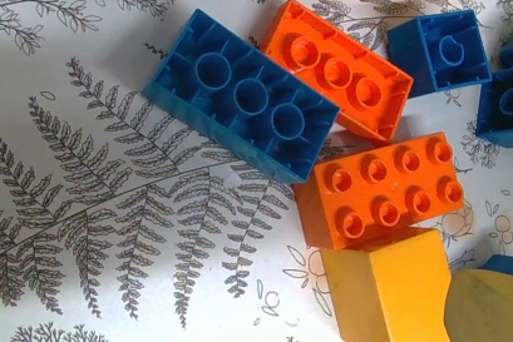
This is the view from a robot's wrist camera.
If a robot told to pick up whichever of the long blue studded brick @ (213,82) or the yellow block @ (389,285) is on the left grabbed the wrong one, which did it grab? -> The yellow block.
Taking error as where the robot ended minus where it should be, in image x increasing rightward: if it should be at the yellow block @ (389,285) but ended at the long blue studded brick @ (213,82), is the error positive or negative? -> Negative.
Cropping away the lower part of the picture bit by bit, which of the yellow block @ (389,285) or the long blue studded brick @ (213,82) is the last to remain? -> The long blue studded brick.
